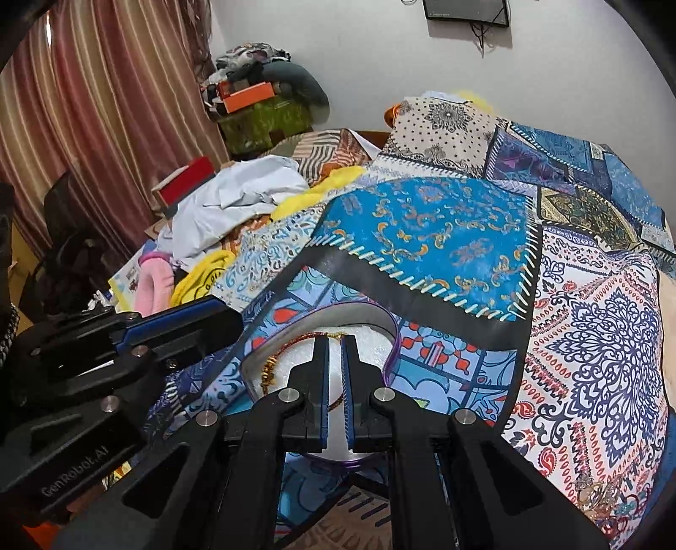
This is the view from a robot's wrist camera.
**Of point <445, 439> and point <226, 398>, which one is farther from the camera?**
Point <226, 398> is more distant.

**Which one is more in the foreground, point <335, 109> or point <133, 265>?**
That's point <133, 265>.

**Estimate the camera's range to point <329, 64>.**
That's 46.1 inches.

